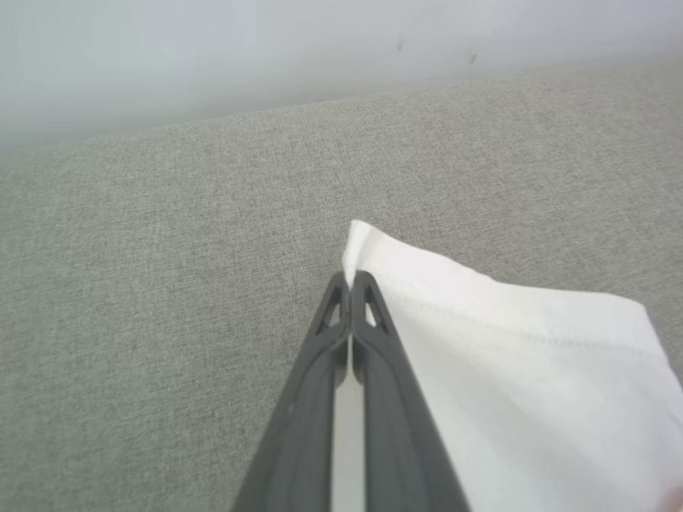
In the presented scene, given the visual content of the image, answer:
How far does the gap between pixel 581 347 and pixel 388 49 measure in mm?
294

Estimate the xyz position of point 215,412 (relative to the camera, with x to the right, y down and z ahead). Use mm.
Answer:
(-43, 53, 119)

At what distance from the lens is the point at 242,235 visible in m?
0.15

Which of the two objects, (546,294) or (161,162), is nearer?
(546,294)

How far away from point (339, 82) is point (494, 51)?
0.534ft

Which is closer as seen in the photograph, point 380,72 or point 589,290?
point 589,290

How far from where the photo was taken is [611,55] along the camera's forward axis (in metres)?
0.38

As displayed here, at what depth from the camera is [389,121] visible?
0.19m

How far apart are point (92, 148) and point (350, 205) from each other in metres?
0.14

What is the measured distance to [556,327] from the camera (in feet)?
0.44

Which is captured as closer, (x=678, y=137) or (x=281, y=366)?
(x=281, y=366)

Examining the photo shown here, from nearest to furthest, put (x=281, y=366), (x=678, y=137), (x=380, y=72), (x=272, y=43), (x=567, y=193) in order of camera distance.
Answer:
(x=281, y=366) → (x=567, y=193) → (x=678, y=137) → (x=272, y=43) → (x=380, y=72)

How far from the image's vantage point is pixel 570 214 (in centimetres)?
15.8

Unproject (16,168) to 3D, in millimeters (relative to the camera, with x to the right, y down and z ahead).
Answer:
(-167, -45, 171)

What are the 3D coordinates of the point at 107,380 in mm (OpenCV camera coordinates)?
(-83, 44, 123)

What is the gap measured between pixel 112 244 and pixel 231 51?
0.21 meters

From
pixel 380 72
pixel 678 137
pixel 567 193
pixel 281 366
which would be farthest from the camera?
pixel 380 72

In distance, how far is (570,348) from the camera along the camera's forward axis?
131 millimetres

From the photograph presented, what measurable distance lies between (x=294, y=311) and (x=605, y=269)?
13.3 centimetres

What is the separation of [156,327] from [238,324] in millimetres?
31

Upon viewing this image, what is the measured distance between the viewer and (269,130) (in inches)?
7.21

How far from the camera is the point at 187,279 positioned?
5.50 inches

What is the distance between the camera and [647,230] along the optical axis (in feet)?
0.51
